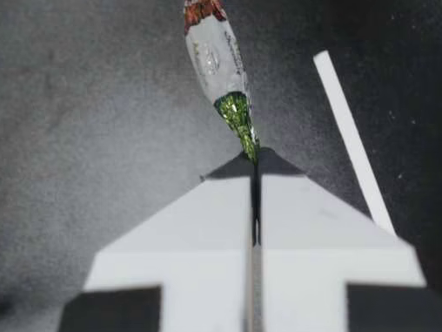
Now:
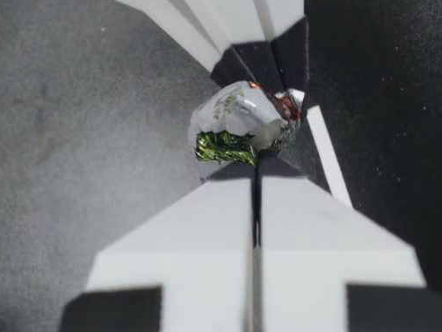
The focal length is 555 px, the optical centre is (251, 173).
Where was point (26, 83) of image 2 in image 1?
[33, 50]
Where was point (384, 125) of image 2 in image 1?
[396, 66]
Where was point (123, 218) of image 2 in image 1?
[135, 179]
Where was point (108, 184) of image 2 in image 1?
[118, 146]
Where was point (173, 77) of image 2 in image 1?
[177, 33]
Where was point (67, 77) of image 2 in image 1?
[72, 41]
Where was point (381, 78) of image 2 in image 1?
[391, 17]
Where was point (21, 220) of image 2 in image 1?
[36, 187]
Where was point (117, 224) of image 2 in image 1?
[130, 186]
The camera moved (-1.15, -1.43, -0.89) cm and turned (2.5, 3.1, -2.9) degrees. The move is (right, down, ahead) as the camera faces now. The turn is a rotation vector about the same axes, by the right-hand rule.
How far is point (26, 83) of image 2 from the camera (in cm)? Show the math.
Same point in image 1: (33, 50)
Lens distortion: small
Corrected for the turn = (33, 50) rotated by (-2.5, -3.1, 2.9) degrees = (6, 61)
Disparity in y = 61 - 83 = -22 px
Pixels from centre = 61 - 173 = -112 px
Depth = (focal length * move down - pixels from centre * move ahead) / disparity = (555 * (-1.43) - (-112) * (-0.89)) / (-22) = (-793.65 - 99.68) / (-22) = -893.33 / (-22) = 40.6 cm
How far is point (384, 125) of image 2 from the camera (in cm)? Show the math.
Same point in image 1: (396, 66)
Lens distortion: small
Corrected for the turn = (396, 66) rotated by (-2.5, -3.1, 2.9) degrees = (368, 99)
Disparity in y = 99 - 125 = -26 px
Pixels from centre = 99 - 173 = -74 px
Depth = (focal length * move down - pixels from centre * move ahead) / disparity = (555 * (-1.43) - (-74) * (-0.89)) / (-26) = (-793.65 - 65.86) / (-26) = -859.51 / (-26) = 33.1 cm
